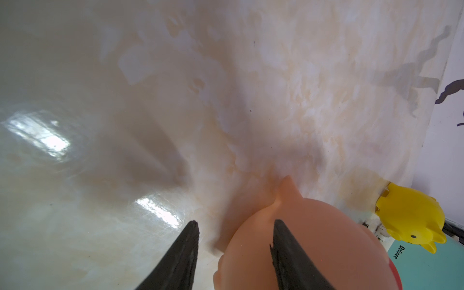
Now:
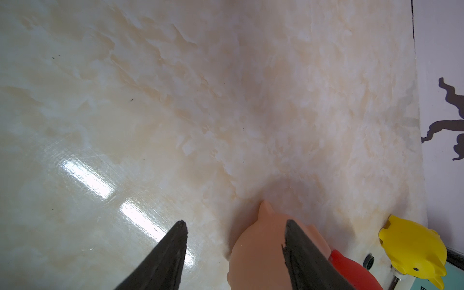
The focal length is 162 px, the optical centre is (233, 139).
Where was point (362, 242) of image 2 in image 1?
[361, 211]
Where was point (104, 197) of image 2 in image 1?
out of view
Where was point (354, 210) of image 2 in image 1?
[364, 180]
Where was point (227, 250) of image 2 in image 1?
[220, 246]
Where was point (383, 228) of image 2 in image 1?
[382, 196]
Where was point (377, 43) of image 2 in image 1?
out of view
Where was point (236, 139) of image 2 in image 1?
[241, 64]
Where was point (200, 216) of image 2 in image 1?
[174, 206]
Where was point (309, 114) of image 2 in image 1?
[351, 40]
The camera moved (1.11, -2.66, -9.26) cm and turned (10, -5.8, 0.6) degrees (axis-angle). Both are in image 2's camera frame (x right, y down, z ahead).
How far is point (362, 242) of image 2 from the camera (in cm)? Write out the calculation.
Same point in image 1: (361, 211)
Lens distortion: small, but non-square pixels can throw off triangulation
Depth by eye ≈ 39.3 cm
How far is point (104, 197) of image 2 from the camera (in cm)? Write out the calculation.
Same point in image 1: out of view, so can't triangulate
Depth by eye ≈ 15.2 cm
